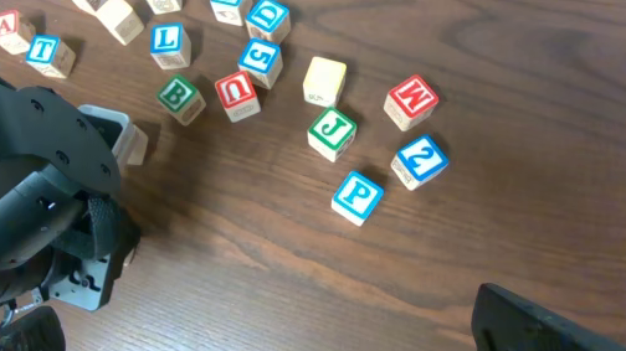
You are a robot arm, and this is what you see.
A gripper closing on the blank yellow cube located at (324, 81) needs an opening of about 32 mm.
